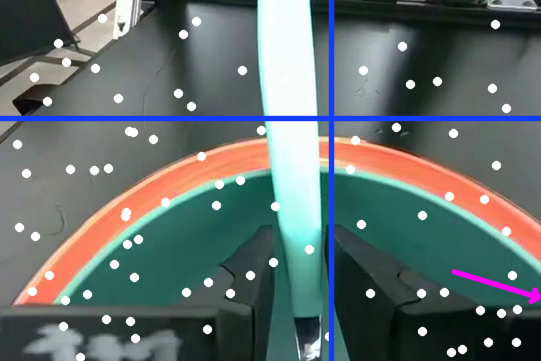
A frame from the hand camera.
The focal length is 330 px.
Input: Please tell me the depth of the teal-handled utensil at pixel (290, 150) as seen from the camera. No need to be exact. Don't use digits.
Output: Four inches.
